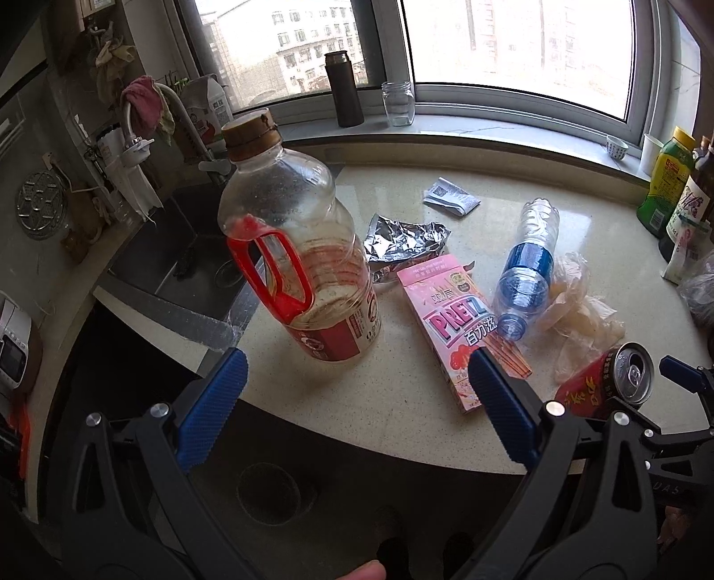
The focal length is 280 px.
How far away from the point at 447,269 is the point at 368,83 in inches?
22.21

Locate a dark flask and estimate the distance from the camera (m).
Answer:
(343, 89), 0.496 m

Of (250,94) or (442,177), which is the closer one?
(442,177)

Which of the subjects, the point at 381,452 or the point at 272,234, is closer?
the point at 272,234

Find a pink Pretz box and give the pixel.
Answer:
(459, 321)

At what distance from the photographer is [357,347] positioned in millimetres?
274

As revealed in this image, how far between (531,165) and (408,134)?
0.250m

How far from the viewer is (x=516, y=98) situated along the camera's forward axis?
0.464m

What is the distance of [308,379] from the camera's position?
296 mm

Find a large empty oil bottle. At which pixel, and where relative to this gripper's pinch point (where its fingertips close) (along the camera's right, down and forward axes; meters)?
(294, 241), offset (-0.042, -0.061, 0.048)

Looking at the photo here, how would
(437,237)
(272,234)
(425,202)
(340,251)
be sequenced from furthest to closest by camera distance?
(425,202)
(437,237)
(340,251)
(272,234)

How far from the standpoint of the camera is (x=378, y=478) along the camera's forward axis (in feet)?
2.506

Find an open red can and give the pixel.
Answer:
[607, 384]

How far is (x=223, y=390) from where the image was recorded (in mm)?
88

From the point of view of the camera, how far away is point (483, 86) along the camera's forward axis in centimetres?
49.1

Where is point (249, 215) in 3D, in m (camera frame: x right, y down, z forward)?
(-0.067, -0.040, 0.156)

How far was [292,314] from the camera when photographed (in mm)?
224

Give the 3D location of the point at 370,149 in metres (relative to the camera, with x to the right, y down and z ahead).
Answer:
(0.026, -0.273, 0.529)

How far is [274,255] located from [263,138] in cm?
8.5

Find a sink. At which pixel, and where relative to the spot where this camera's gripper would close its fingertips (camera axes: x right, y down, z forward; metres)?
[187, 263], offset (-0.573, -0.089, 0.667)

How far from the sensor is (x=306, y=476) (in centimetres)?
79.6

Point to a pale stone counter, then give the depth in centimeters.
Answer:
(401, 392), 26.9 centimeters

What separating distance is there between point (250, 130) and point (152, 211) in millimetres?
588
